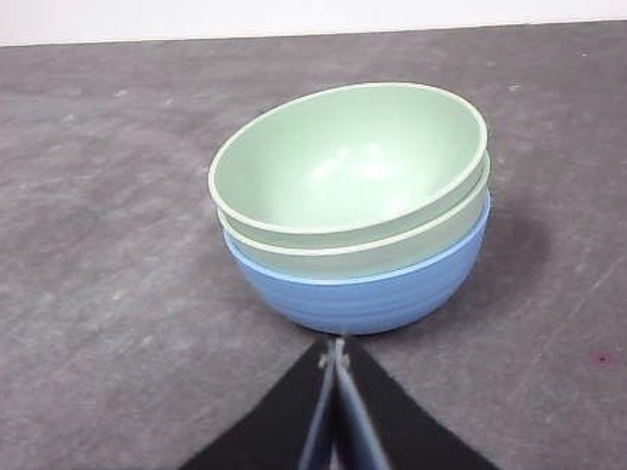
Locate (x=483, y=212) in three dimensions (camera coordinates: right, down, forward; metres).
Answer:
(0.080, -0.011, 0.299)

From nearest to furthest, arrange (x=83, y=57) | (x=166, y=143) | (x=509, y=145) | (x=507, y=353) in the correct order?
(x=507, y=353), (x=509, y=145), (x=166, y=143), (x=83, y=57)

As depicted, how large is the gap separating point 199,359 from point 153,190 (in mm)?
210

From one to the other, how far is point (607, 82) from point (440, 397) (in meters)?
0.383

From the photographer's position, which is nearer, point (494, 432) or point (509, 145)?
point (494, 432)

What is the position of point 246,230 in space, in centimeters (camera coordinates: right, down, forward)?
(-2.9, -0.2, 28.0)

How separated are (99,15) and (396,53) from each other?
450 mm

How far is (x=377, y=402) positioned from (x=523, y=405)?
19.7cm

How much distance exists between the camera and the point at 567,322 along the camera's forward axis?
0.311m

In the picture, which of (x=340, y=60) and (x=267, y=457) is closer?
(x=267, y=457)

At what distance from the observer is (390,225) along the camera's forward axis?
25.9cm

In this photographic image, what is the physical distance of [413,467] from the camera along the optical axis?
0.081 meters

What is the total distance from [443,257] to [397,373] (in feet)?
0.204

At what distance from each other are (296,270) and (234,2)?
2.072ft

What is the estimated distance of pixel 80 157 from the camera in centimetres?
58.1

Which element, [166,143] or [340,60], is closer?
[166,143]

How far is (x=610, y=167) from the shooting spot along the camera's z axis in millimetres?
425

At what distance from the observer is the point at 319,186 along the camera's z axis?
0.378 m

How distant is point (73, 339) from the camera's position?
14.23 inches

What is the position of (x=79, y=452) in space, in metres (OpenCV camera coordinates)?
(-0.104, 0.096, 0.292)

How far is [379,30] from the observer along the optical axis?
773 mm

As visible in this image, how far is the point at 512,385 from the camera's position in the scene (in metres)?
0.284

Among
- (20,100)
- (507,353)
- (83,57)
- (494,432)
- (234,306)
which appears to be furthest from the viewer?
(83,57)
